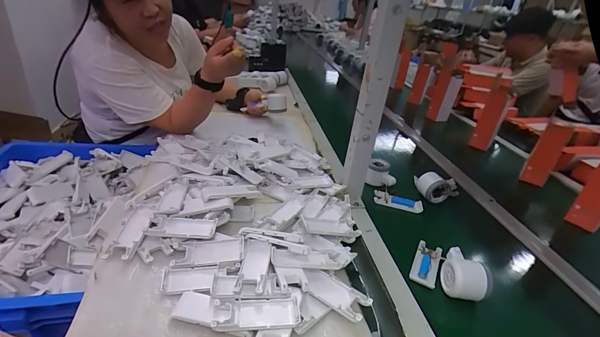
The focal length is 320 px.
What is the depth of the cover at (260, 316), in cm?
39.3
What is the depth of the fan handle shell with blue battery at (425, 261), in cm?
53.7
